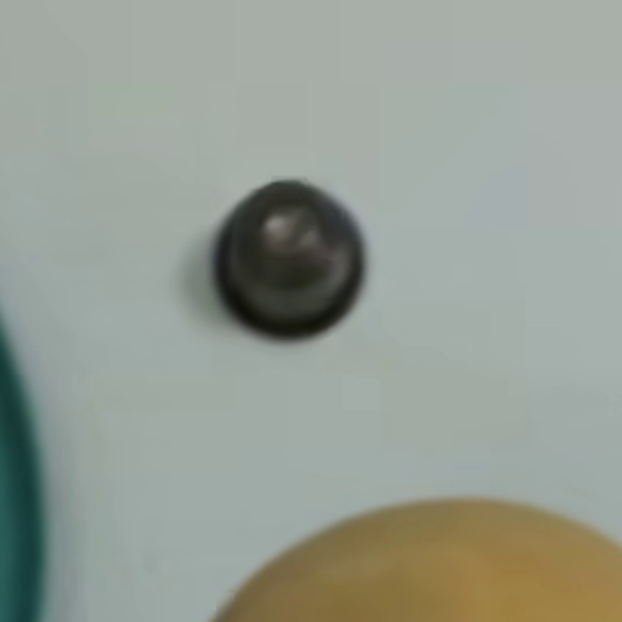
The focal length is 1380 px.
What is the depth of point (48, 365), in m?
0.324
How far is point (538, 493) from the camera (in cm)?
32.8
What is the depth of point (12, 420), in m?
0.311
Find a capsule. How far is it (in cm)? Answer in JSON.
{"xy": [290, 258], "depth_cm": 31.3}
